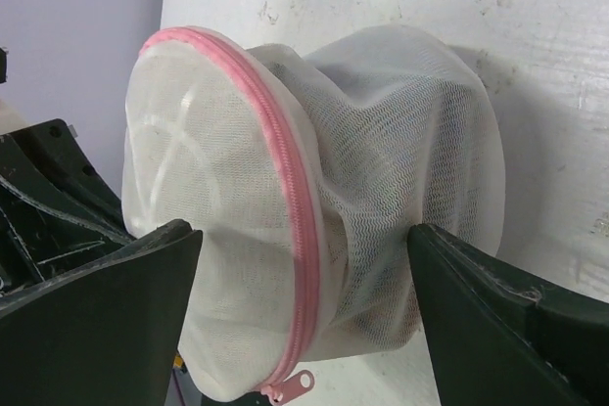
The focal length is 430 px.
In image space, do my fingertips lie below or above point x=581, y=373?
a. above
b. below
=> a
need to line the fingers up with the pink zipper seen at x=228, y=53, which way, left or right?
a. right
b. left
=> b
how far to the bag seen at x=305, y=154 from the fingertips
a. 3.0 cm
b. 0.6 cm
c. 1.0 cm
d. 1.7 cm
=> a
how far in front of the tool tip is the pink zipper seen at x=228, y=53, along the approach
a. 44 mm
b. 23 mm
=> a
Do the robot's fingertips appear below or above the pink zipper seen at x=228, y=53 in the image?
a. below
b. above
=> a
